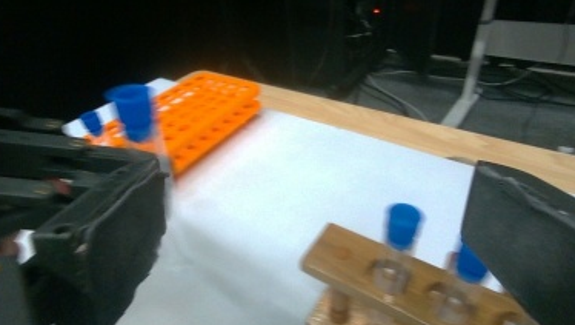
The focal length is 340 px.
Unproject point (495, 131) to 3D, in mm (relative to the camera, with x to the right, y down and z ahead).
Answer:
(885, -131, 1432)

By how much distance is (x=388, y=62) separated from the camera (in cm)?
209.1

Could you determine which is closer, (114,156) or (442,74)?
(114,156)

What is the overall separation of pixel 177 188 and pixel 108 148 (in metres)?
0.232

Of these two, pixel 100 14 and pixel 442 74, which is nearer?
pixel 100 14

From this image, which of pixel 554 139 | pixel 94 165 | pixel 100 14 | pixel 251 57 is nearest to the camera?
pixel 94 165

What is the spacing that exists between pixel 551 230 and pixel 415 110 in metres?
1.704

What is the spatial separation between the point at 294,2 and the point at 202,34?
1.503 feet

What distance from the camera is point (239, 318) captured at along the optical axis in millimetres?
255

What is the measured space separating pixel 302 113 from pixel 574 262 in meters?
0.474

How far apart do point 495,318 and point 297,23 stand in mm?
1507

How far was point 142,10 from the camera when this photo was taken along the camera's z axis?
1.235 m

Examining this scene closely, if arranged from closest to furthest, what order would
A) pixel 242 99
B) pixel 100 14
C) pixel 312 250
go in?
1. pixel 312 250
2. pixel 242 99
3. pixel 100 14

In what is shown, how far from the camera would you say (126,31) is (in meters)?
1.201

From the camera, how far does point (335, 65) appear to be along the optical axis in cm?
161.5

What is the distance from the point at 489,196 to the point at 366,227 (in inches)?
9.38

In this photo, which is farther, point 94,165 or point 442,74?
point 442,74

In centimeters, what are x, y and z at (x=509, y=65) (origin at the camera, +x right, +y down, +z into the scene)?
(121.3, -53.0, 183.3)

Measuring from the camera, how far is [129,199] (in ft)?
0.229

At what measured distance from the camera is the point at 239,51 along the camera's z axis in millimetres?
1607

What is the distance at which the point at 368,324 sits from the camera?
224 mm

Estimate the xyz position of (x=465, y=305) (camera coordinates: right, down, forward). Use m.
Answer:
(0.081, 0.065, 0.155)

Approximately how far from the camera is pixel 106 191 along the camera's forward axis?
0.068 meters
